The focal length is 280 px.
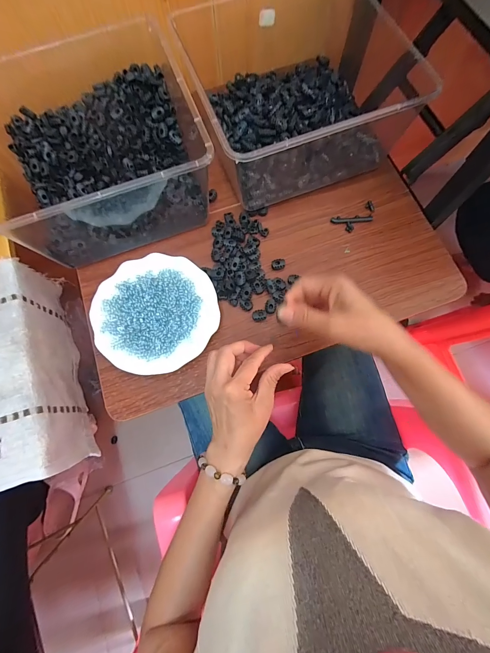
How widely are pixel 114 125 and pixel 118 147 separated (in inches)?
1.18

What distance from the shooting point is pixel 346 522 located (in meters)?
0.239

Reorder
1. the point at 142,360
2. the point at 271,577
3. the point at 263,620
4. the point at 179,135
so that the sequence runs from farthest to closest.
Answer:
the point at 179,135
the point at 142,360
the point at 271,577
the point at 263,620

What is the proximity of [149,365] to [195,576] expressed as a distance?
25.0 centimetres

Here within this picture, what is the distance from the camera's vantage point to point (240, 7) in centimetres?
47.2

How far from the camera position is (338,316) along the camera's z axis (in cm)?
30.2

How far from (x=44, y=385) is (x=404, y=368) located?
0.528m

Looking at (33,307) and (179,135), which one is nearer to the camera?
(179,135)

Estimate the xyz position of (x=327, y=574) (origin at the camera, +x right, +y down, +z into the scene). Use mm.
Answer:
(62, 187, 215)

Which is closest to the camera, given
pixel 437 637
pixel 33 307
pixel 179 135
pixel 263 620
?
pixel 437 637

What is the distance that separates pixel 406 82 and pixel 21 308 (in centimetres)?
76.4

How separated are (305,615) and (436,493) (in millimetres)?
412

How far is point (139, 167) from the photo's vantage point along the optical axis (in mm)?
475

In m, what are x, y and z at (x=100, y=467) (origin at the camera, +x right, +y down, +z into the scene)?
(-0.426, 0.413, 0.835)

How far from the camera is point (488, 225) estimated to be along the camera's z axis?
0.606 metres

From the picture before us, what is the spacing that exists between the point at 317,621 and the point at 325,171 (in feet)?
1.775

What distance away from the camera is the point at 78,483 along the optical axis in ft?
2.632

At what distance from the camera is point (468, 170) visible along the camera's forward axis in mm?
388

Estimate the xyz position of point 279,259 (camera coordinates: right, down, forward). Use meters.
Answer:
(0.055, -0.107, 0.456)

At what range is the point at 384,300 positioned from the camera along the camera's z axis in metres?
0.429

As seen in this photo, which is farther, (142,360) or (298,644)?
(142,360)

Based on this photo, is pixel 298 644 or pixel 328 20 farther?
pixel 328 20

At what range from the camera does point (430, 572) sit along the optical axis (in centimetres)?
19.4
